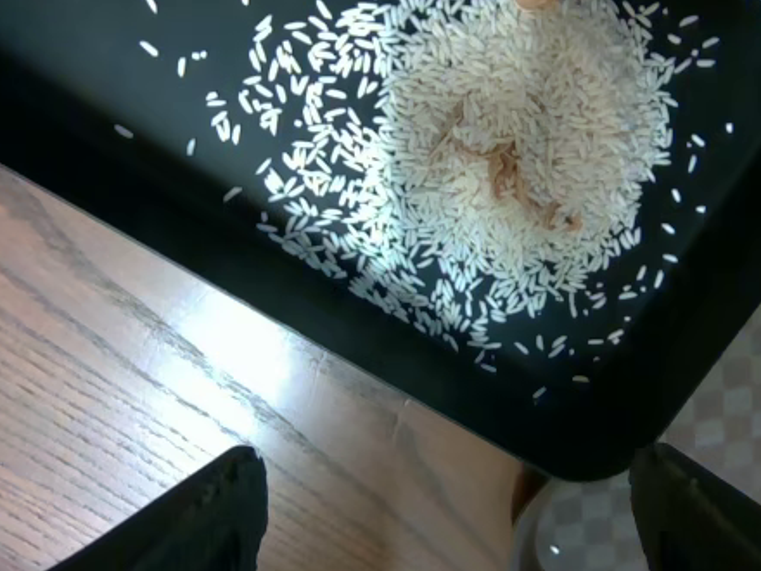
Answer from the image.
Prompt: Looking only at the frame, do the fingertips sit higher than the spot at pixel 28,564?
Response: yes

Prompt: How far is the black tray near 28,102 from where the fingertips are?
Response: 0.180 m

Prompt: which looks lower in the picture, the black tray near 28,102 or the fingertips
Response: the fingertips

